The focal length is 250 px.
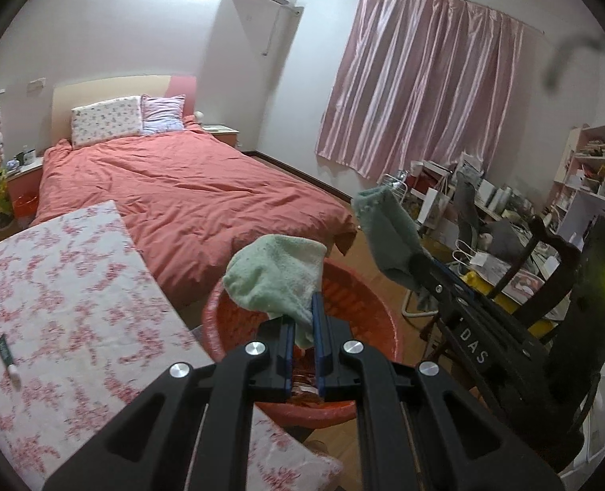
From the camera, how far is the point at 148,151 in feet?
4.477

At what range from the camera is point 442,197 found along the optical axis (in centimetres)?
158.6

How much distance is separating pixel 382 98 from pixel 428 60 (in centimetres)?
63.2

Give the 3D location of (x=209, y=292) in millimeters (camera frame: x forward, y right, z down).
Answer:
(708, -285, 143)

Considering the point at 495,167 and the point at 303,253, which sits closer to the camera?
the point at 303,253

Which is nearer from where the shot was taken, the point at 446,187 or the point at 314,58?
the point at 446,187

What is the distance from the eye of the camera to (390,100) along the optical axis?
1906 millimetres

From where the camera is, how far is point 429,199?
1.622 metres

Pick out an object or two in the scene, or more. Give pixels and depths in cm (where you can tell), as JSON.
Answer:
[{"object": "pale green sock", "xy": [274, 277], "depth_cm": 12.3}, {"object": "small tube", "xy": [7, 357]}, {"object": "floral cloth", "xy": [67, 301]}, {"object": "red plastic basin", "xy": [225, 317], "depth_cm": 31.7}, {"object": "cluttered desk", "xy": [500, 237], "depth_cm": 102.5}, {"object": "darker sock", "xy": [385, 233], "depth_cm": 17.1}]

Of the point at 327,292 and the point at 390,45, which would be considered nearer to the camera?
the point at 327,292

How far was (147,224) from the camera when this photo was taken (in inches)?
29.07

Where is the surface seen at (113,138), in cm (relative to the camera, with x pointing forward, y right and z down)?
(138.5, -151.5, -85.1)

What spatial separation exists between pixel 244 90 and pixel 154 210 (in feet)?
7.778

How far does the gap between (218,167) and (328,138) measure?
1.540 m

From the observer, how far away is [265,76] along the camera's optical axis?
8.327 feet

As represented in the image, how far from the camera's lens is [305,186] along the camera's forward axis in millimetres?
1354

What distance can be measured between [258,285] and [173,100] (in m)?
2.474

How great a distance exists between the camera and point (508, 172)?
150.0 centimetres
